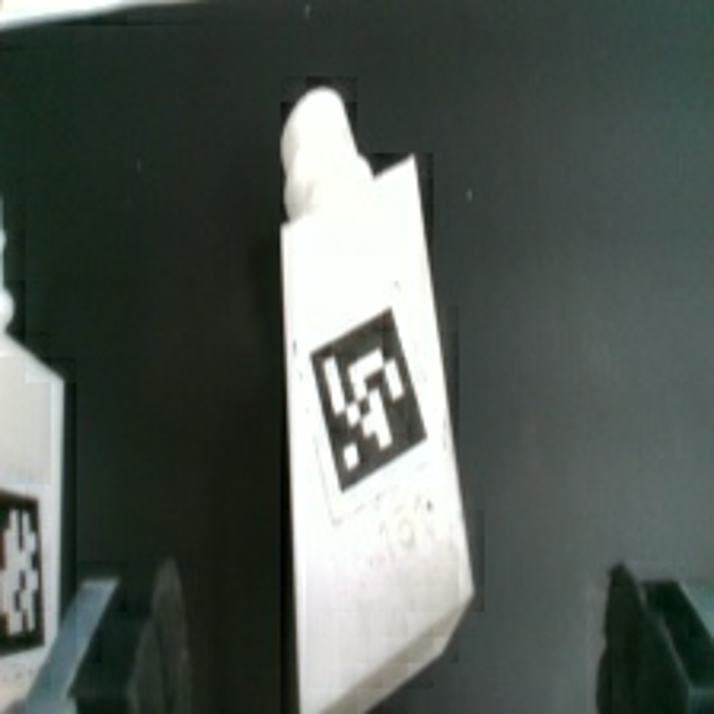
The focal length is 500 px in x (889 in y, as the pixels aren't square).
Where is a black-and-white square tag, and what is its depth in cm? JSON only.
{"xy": [368, 396], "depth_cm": 10.6}
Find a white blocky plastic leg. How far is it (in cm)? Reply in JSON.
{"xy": [380, 549], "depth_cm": 9.8}
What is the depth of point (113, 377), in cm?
14.4
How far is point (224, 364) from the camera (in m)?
0.15
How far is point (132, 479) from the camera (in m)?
0.14
